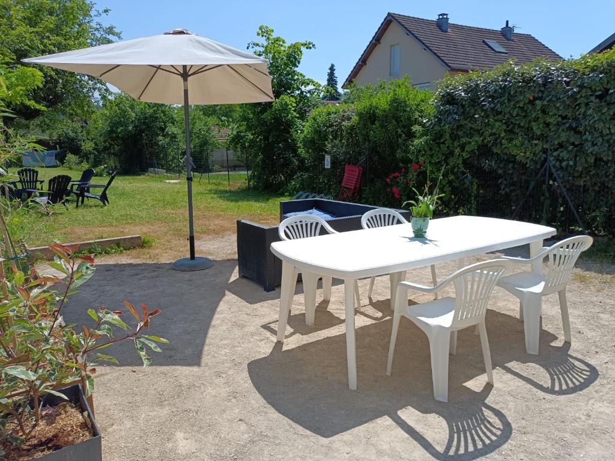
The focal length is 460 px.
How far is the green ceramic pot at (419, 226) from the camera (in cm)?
354.3
